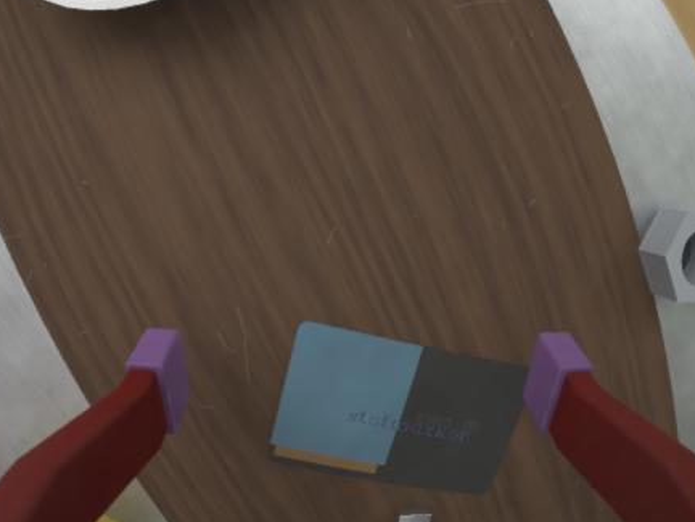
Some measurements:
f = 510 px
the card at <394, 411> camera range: 169 mm
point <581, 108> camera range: 158 mm
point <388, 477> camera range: 173 mm
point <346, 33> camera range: 149 mm
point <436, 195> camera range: 159 mm
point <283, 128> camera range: 152 mm
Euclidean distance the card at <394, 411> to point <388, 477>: 27 mm
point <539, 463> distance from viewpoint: 179 mm
